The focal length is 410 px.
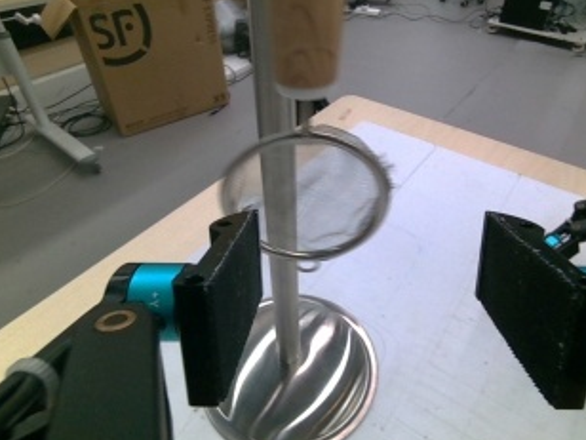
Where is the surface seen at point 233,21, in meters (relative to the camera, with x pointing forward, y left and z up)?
(2.321, 0.326, 1.095)

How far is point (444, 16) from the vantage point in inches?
124.73

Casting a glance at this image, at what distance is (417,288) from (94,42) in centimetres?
158.5

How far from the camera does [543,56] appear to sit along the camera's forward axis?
8.416ft

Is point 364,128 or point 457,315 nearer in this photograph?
point 457,315

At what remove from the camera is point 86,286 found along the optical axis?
44.2 cm

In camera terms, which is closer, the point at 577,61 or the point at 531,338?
the point at 531,338

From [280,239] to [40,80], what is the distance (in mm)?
2485

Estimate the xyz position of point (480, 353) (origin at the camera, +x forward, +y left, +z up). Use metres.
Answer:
(0.354, -0.168, -0.119)

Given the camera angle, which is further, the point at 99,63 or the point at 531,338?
the point at 99,63

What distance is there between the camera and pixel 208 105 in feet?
6.479

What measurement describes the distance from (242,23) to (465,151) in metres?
2.006

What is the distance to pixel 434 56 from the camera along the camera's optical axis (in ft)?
8.382

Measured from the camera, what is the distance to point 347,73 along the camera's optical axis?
2361 mm

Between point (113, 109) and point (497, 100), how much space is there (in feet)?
6.093

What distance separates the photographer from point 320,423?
31.3 centimetres

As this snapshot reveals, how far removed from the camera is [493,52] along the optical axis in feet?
8.577
